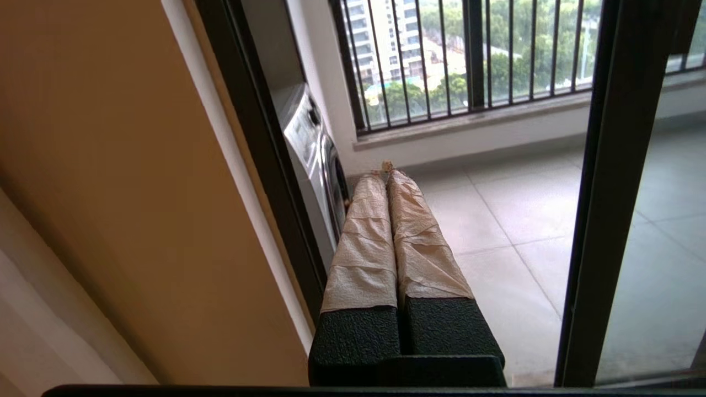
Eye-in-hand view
How far is the spot at column 505, row 186 from me, looking through this camera?

About 195.7 cm.

Could you estimate how far the spot at column 575, row 146 is from the camera?

Somewhere near 212.7 cm.

The spot at column 450, row 159 is how far from the camera?

Around 227.8 cm.

Need depth of the spot at column 180, row 135 from the camera.

41.9 cm.

Let me know the depth of the spot at column 278, row 330.

The camera is 61.2 cm from the spot at column 278, row 330.

How far does the camera sit from the spot at column 220, row 148?

About 43.1 cm.

